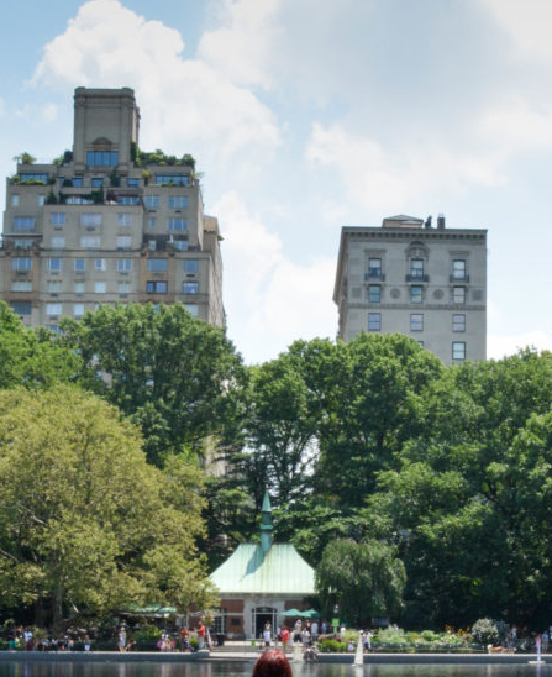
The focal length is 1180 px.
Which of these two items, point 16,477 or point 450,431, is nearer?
point 16,477

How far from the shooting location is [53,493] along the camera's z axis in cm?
6010

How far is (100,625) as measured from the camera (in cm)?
6480

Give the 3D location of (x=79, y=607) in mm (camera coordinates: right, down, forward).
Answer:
(-10527, 14461, 63818)

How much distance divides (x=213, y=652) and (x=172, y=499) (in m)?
10.0

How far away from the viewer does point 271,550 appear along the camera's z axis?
75688 mm

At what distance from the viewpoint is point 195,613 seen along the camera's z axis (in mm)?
65343

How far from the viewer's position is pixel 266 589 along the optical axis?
7254 cm

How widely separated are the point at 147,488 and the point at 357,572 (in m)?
13.5

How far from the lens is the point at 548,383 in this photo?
7293 centimetres

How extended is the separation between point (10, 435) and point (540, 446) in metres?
28.9

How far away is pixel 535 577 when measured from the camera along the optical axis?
67.0m

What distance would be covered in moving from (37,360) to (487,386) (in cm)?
3034

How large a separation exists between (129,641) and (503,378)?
2821 cm

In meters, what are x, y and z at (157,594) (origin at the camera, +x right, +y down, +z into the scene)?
(-6.22, 13.52, 62.27)

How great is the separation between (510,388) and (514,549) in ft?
36.0

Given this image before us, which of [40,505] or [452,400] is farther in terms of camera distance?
[452,400]

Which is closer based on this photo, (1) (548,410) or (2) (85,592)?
(2) (85,592)

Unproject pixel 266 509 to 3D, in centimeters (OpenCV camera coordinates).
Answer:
(-62, 1115, 7657)

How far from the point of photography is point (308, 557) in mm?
76332

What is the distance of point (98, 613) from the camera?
6255 centimetres
